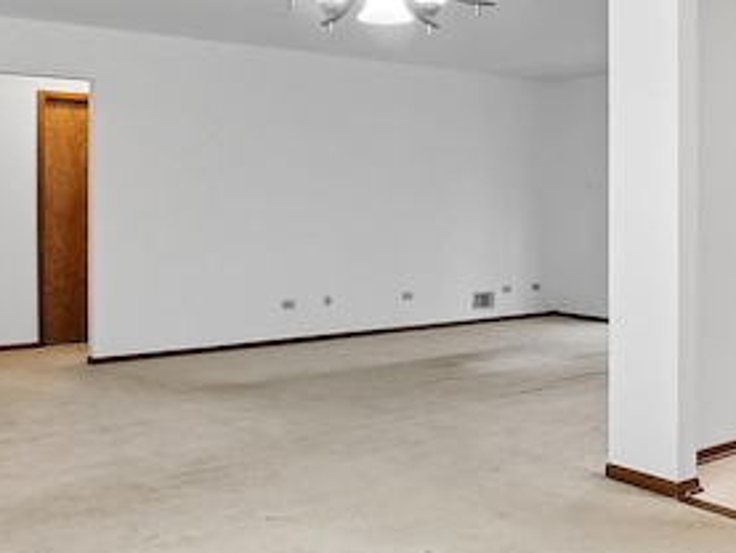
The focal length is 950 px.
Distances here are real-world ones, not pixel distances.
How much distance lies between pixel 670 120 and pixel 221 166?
4.85m

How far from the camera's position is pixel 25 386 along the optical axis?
641 centimetres

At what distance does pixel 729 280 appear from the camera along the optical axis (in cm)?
427

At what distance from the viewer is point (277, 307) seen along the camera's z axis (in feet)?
27.1

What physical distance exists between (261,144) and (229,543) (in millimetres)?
5255

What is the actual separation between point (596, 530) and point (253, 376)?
3.68 meters

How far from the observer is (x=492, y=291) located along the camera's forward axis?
9871 mm

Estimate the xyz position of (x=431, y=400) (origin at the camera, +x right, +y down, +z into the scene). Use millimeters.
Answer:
(390, 744, 5718)

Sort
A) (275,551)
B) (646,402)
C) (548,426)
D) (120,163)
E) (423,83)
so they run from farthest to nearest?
(423,83) > (120,163) > (548,426) > (646,402) > (275,551)

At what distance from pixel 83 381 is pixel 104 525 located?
3.21 meters

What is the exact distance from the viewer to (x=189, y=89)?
7691 mm

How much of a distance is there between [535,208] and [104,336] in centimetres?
489

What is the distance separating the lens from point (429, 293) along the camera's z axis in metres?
9.32

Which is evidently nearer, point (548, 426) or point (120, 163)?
point (548, 426)

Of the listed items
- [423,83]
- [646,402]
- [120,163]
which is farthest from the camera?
[423,83]

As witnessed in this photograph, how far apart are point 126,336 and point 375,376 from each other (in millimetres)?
2116

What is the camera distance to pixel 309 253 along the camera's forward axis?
333 inches

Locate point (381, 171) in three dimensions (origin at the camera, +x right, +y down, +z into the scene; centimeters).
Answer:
(13, -98, 891)

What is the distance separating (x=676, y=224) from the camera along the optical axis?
3.68 m

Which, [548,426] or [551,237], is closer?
[548,426]

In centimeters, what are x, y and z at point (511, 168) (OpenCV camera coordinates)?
(152, -113, 992)

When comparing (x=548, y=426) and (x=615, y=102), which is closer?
(x=615, y=102)

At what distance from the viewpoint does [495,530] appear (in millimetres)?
3361
